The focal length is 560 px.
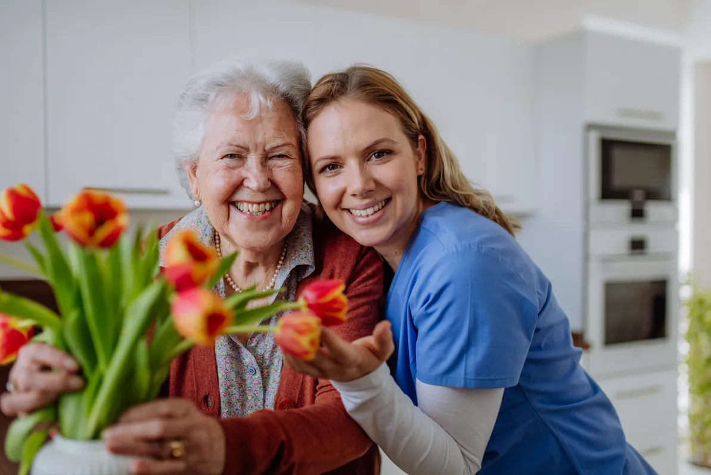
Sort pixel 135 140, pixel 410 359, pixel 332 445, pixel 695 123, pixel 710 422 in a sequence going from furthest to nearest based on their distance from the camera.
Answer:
1. pixel 695 123
2. pixel 710 422
3. pixel 135 140
4. pixel 410 359
5. pixel 332 445

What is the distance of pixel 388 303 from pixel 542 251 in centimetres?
213

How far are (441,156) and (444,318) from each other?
39cm

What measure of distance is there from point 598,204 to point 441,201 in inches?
77.4

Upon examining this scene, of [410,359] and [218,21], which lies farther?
[218,21]

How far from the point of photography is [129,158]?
2195 millimetres

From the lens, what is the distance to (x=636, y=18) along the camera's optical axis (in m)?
3.64

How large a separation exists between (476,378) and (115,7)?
201 centimetres

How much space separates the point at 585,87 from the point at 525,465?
2.23m

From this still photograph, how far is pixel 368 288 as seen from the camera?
105 centimetres

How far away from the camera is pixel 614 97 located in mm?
2844

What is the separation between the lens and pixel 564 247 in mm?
2859

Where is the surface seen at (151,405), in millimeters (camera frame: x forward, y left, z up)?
(523, 190, -157)

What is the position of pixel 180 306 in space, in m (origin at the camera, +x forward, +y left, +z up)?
(0.43, 0.14, -0.05)

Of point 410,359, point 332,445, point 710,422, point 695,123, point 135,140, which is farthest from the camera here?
point 695,123

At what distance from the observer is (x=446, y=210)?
3.50 ft

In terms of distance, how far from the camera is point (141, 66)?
86.1 inches

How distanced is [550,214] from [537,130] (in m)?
0.47

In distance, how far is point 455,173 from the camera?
1172mm

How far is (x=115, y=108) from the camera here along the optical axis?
7.09 feet

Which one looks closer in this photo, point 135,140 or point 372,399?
point 372,399

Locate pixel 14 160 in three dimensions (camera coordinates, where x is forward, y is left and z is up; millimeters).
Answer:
(2027, 1232, 278)

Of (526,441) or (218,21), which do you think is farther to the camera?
(218,21)
